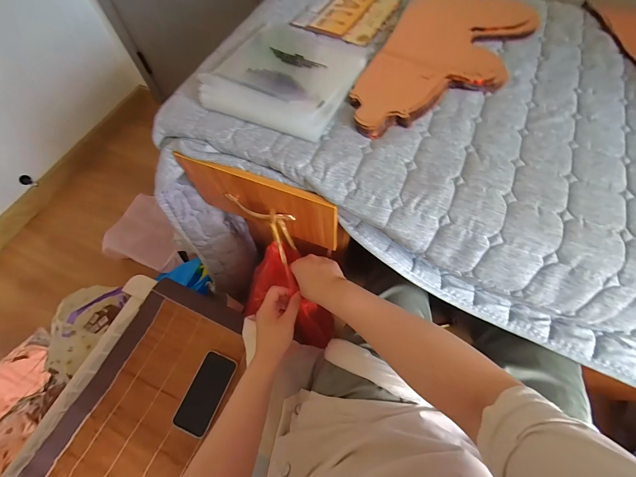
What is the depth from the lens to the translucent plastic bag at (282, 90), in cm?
48.3
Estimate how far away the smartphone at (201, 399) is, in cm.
58.0
